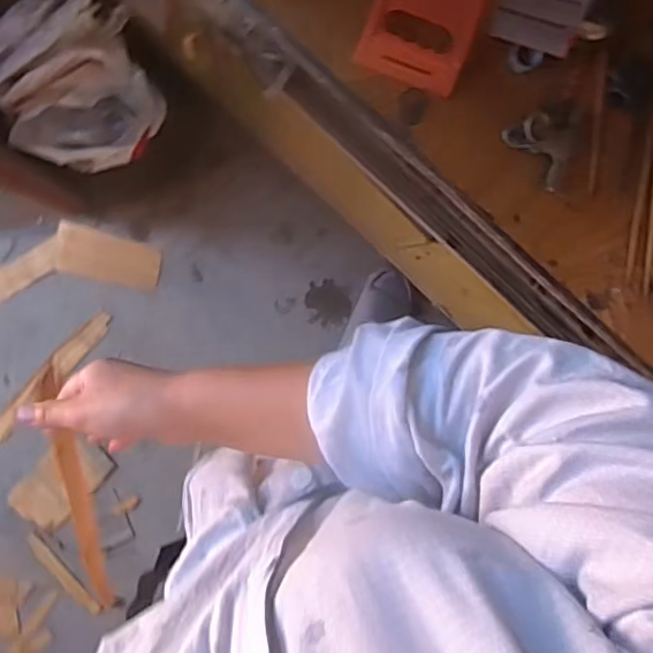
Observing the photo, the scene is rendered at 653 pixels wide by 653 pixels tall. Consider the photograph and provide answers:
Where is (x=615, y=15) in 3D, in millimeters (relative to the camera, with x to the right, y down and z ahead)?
(254, -274, 584)

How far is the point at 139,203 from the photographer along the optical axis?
138.6 cm

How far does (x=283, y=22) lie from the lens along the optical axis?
563mm

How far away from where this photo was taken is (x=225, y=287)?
4.761 feet

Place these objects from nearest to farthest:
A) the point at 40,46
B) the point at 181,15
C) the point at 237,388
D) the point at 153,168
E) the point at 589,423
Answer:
the point at 589,423, the point at 237,388, the point at 181,15, the point at 40,46, the point at 153,168

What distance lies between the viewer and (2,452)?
1487 millimetres

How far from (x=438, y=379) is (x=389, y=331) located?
1.82 inches

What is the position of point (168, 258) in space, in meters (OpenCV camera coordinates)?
(-0.358, -0.154, 1.441)

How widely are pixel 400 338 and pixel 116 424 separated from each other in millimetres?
196

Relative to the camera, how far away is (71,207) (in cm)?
137.7

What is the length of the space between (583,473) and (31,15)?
111.6cm

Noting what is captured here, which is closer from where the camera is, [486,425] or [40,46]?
[486,425]

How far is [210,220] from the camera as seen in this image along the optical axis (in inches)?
57.44

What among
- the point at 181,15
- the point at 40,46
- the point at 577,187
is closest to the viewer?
the point at 577,187

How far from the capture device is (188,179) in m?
1.413

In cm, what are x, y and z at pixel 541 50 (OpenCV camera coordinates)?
(18.8, -24.2, 57.7)

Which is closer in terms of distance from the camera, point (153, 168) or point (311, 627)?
point (311, 627)

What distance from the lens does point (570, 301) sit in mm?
612

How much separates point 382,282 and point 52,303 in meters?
0.749

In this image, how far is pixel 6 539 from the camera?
147.7 centimetres

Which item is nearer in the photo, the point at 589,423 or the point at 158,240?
the point at 589,423

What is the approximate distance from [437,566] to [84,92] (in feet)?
3.687

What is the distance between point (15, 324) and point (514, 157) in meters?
1.225
